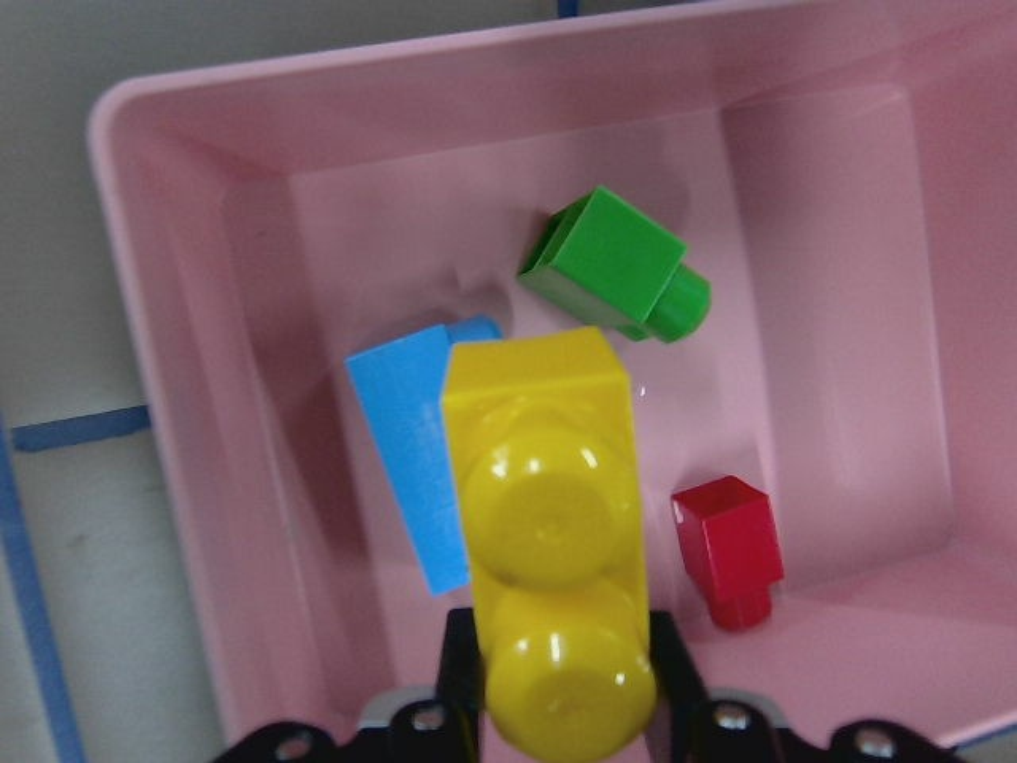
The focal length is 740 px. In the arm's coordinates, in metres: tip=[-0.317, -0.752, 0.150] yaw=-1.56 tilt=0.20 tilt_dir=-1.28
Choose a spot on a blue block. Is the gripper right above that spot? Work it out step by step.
Blue block: pixel (398, 377)
Where the gripper would land: (569, 648)
Gap right in the picture: about -0.031 m
Gap up in the picture: about 0.054 m
Picture right, in the arm's axes = (cos(yaw), sin(yaw)) = (cos(-1.56), sin(-1.56)) = (0.011, -1.000)
Picture up, in the arm's axes = (-sin(yaw), cos(yaw)) = (1.000, 0.011)
Move = gap right * picture right + gap up * picture up = -0.031 * (0.011, -1.000) + 0.054 * (1.000, 0.011) = (0.054, 0.032) m
New position = tip + move = (-0.317, -0.752) + (0.054, 0.032) = (-0.263, -0.720) m
Length of the move = sqrt(0.054^2 + 0.032^2) = 0.063 m
Lined up (within 0.02 m)? 0.063 >= 0.02, so no
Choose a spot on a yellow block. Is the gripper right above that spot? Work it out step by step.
Yellow block: pixel (537, 409)
Where the gripper would land: (569, 648)
Gap right in the picture: about -0.011 m
Gap up in the picture: about 0.054 m
Picture right, in the arm's axes = (cos(yaw), sin(yaw)) = (cos(-1.56), sin(-1.56)) = (0.011, -1.000)
Picture up, in the arm's axes = (-sin(yaw), cos(yaw)) = (1.000, 0.011)
Move = gap right * picture right + gap up * picture up = -0.011 * (0.011, -1.000) + 0.054 * (1.000, 0.011) = (0.054, 0.012) m
New position = tip + move = (-0.317, -0.752) + (0.054, 0.012) = (-0.263, -0.740) m
Length of the move = sqrt(0.054^2 + 0.012^2) = 0.055 m
Lined up (within 0.02 m)? 0.055 >= 0.02, so no
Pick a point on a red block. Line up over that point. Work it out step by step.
Red block: pixel (725, 517)
Where the gripper would land: (569, 648)
Gap right in the picture: about 0.099 m
Gap up in the picture: about -0.006 m (measured parallel to the ground, though from here the point appears above the landing spot)
Picture right, in the arm's axes = (cos(yaw), sin(yaw)) = (cos(-1.56), sin(-1.56)) = (0.011, -1.000)
Picture up, in the arm's axes = (-sin(yaw), cos(yaw)) = (1.000, 0.011)
Move = gap right * picture right + gap up * picture up = 0.099 * (0.011, -1.000) + (-0.006) * (1.000, 0.011) = (-0.005, -0.099) m
New position = tip + move = (-0.317, -0.752) + (-0.005, -0.099) = (-0.322, -0.851) m
Length of the move = sqrt((-0.005)^2 + (-0.099)^2) = 0.099 m
Already lined up (within 0.02 m)? 0.099 >= 0.02, so no
